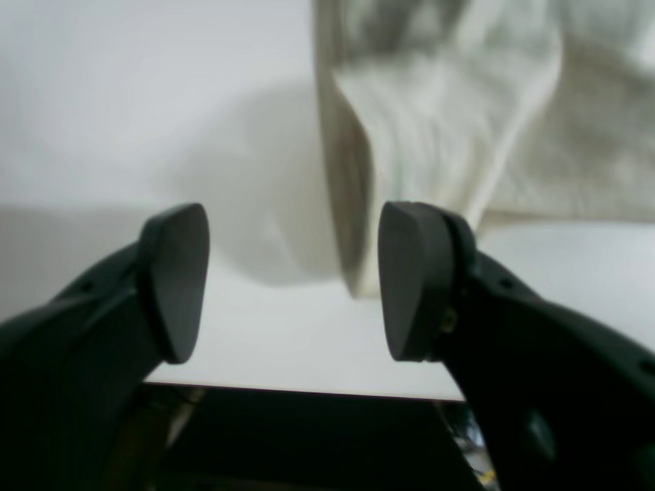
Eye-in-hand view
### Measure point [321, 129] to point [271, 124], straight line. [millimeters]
Around 26mm.

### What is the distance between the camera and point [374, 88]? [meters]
Around 0.181m.

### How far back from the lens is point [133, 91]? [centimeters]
Around 19.6cm.

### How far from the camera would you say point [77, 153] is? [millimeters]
Around 198mm.

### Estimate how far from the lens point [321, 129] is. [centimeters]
Around 19.7cm.

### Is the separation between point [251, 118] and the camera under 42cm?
Yes.

